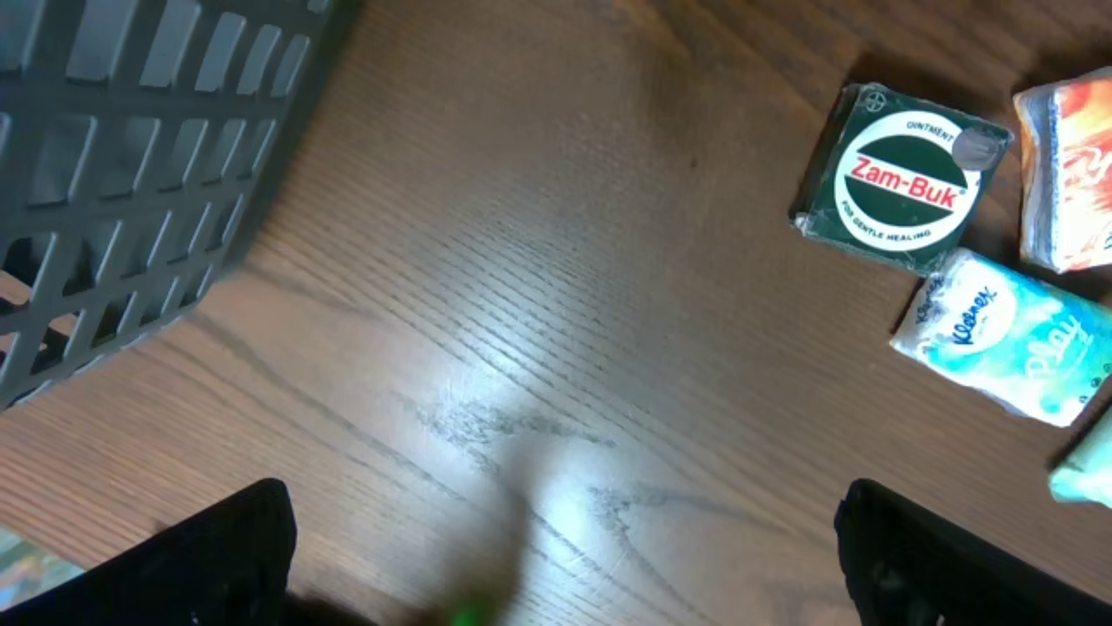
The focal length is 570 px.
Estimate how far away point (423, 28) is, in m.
0.26
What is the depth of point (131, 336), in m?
0.23
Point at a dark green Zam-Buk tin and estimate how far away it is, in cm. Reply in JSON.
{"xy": [909, 155], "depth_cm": 22.6}
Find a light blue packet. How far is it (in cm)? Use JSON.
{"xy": [1005, 332], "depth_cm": 23.3}
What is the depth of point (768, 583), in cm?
31.2
